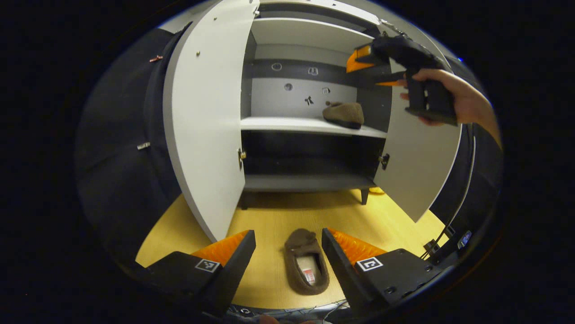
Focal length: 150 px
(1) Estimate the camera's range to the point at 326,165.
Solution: 56.4 cm.
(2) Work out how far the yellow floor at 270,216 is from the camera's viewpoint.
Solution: 44.5 cm.
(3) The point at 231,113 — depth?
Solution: 26.9 cm.
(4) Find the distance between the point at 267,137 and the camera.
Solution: 60.9 cm.
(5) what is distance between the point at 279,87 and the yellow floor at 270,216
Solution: 58.4 cm.
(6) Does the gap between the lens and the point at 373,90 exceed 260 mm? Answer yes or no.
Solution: Yes.
